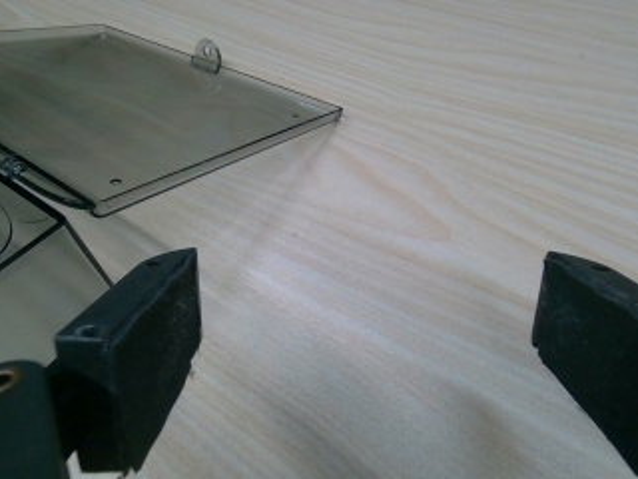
the hinged lid at [120, 110] depth (from camera) = 21.8 cm
excess range of the point at [613, 228] relative to the point at [146, 272] = 7.0 cm
the table at [501, 148] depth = 18.2 cm
